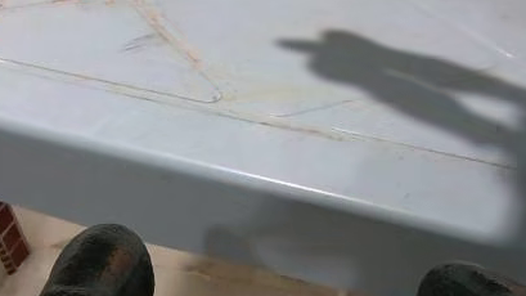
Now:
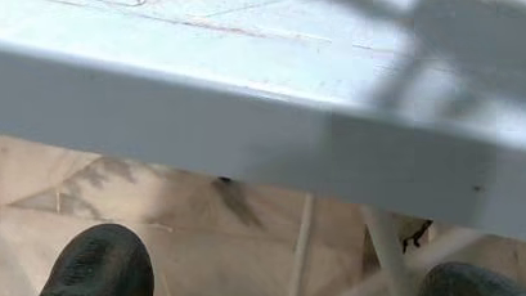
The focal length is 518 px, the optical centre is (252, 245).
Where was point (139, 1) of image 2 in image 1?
[215, 98]
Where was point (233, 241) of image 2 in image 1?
[271, 293]
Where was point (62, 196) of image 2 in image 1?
hidden
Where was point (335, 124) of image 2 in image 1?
[420, 240]
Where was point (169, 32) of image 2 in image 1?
[246, 133]
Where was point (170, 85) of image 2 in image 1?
[247, 191]
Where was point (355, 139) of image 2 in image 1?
[441, 257]
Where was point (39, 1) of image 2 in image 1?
[117, 96]
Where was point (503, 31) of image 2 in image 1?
out of view
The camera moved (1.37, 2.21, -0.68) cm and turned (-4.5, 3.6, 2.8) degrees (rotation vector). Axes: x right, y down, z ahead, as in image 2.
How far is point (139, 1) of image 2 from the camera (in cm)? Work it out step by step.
In image 1: (215, 98)
Lens distortion: small
Without the rotation = (215, 98) rotated by (4.5, -3.6, -2.8) degrees = (172, 55)
Disparity in y = 55 − 1 = 54 px
Pixels from centre = 55 − 245 = -190 px
Depth = (focal length × move down − pixels from centre × move ahead) / disparity = (518 × 2.21 − (-190) × (-0.68)) / 54 = (1144.78 − 129.2) / 54 = 1015.58 / 54 = 18.8 cm
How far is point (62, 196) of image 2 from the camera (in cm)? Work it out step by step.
In image 1: hidden, so can't triangulate
Depth by eye ≈ 103.2 cm
